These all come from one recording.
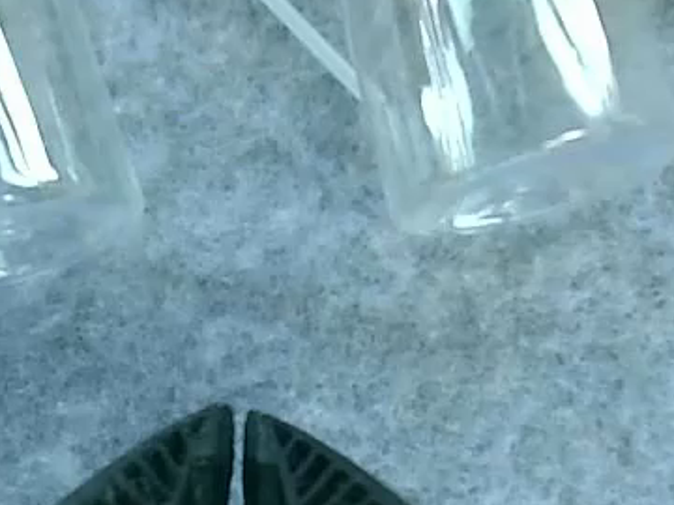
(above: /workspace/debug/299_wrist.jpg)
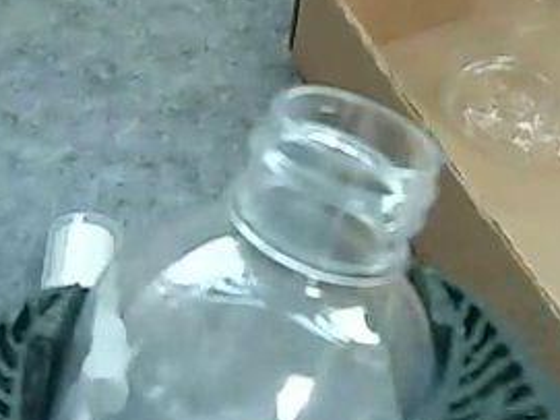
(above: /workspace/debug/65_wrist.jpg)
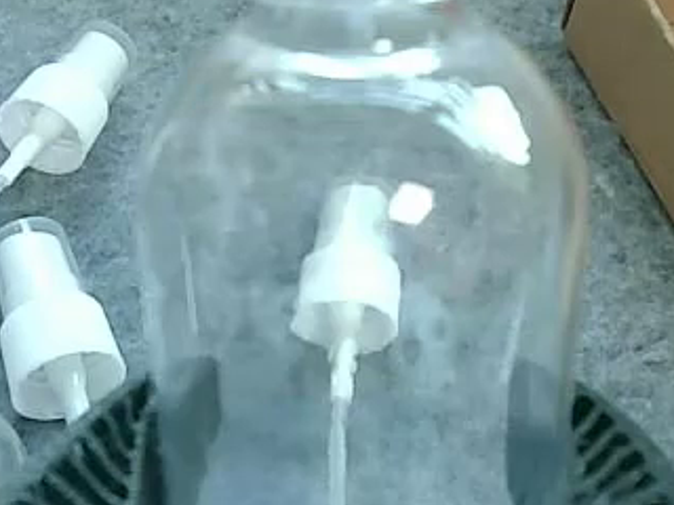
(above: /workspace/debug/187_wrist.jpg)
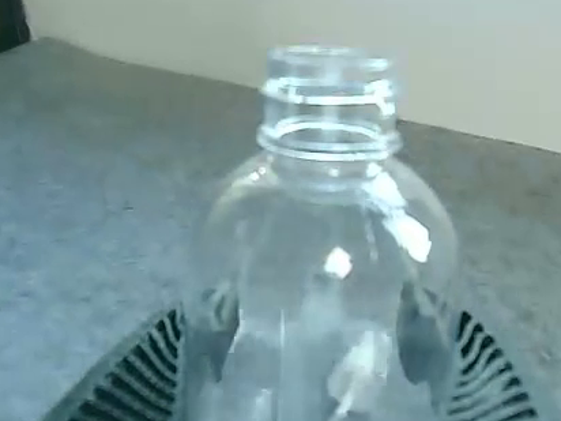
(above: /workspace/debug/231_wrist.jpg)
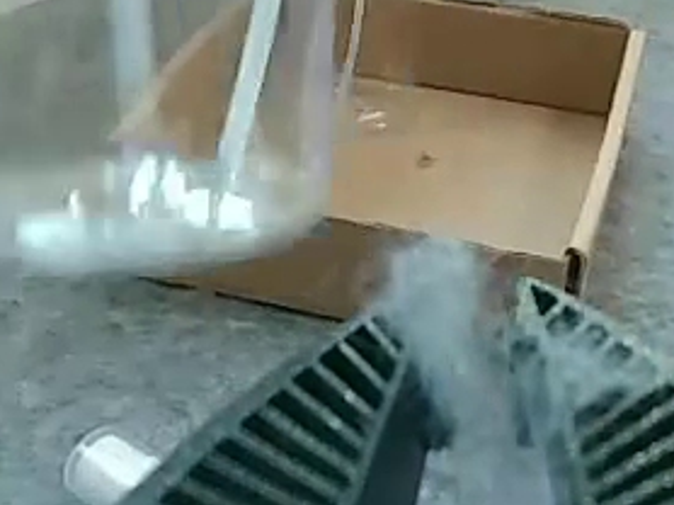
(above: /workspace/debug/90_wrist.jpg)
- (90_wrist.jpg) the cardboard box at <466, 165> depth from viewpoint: 42 centimeters
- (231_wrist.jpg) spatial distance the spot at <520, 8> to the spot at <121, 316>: 33 centimeters
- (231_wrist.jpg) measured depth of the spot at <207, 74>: 60 centimeters
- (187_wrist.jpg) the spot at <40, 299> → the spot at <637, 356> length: 13 centimeters
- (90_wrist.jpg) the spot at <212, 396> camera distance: 32 centimeters
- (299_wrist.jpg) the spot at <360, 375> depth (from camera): 14 centimeters
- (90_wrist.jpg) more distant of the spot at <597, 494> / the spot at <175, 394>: the spot at <175, 394>
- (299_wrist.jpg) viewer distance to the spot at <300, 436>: 12 centimeters
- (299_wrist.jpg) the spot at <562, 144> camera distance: 15 centimeters
